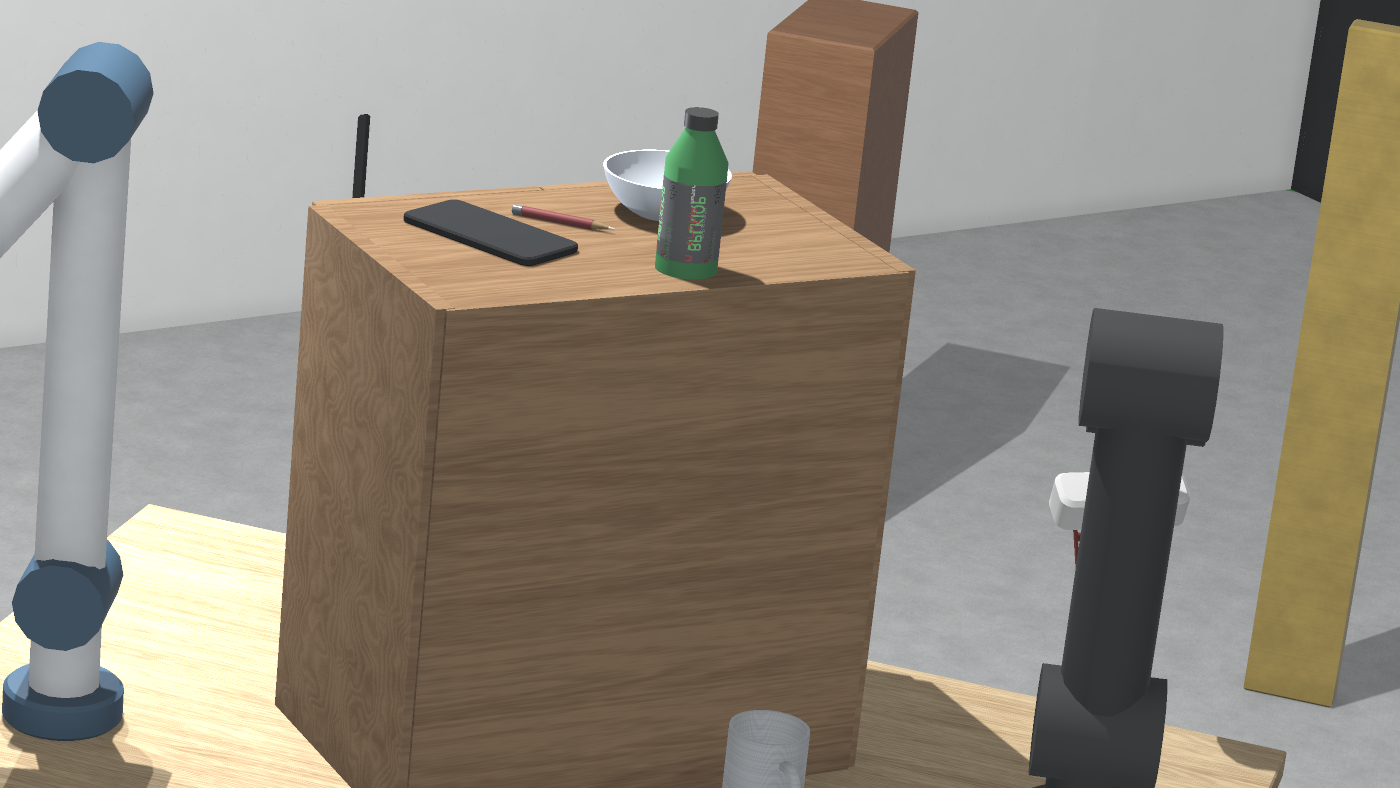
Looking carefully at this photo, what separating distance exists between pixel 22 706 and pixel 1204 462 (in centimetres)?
329.0

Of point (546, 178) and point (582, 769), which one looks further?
point (546, 178)

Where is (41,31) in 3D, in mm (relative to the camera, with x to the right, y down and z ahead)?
(-1055, -581, 6488)

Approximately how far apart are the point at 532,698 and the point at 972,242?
13.450 ft

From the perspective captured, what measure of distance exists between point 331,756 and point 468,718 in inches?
7.48

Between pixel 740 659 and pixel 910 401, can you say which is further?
pixel 910 401

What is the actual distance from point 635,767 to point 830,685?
0.210 meters

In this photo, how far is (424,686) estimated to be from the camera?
3.610 meters

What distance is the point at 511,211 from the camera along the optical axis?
375.2 centimetres

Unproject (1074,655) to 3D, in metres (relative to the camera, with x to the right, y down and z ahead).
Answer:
(0.339, 0.237, 3.671)

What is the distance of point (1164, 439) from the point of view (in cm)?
356.6

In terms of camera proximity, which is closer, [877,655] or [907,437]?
[877,655]

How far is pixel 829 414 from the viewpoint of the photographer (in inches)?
146.22

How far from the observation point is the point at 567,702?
3691 mm

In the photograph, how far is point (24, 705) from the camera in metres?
3.759

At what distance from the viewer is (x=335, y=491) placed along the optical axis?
3.709m

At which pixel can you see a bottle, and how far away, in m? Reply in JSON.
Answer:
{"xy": [693, 200], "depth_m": 3.595}

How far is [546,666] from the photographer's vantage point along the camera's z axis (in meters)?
3.665
